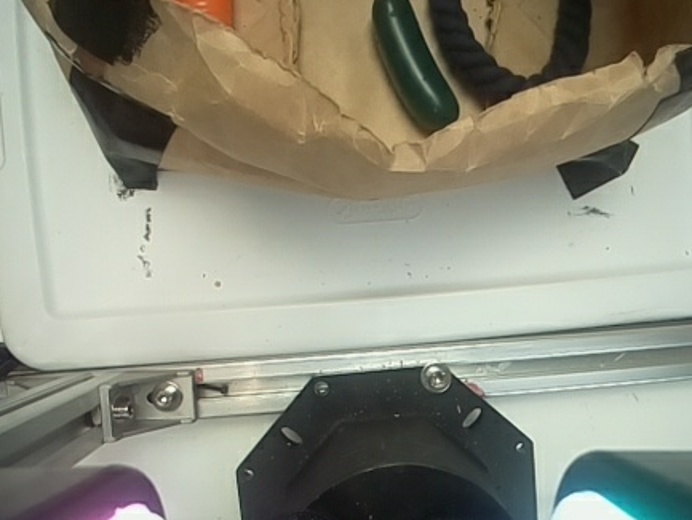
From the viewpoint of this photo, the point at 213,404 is 28.7 cm away.
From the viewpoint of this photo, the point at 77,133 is 29.7 cm away.
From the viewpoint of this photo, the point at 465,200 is 29.9 cm away.
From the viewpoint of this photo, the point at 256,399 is 28.8 cm away.
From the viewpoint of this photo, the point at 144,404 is 28.0 cm away.
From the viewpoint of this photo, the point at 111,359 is 28.2 cm away.
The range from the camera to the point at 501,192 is 30.0 cm.
